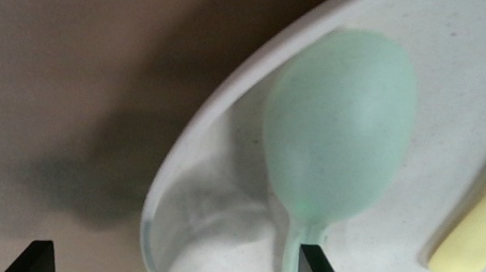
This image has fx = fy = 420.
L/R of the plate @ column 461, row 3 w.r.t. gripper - right
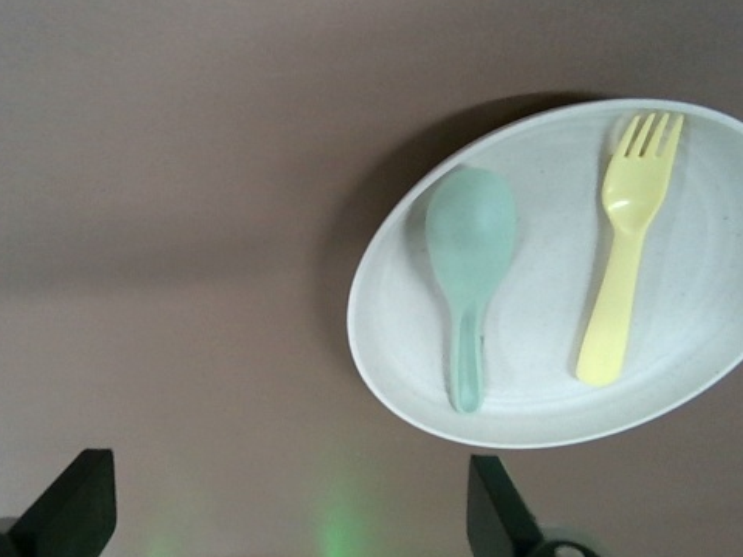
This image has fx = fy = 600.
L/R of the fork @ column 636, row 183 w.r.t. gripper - right
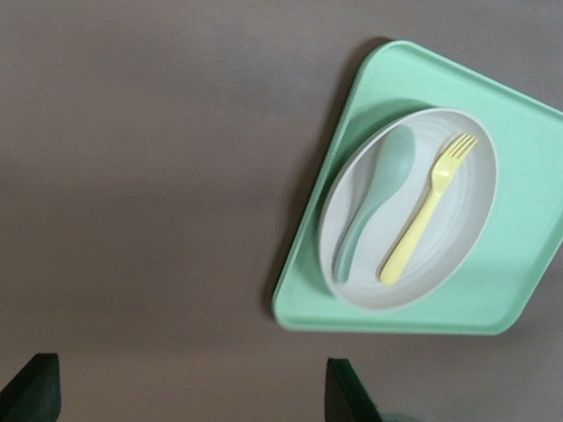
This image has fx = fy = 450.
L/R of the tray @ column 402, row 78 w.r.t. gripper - right
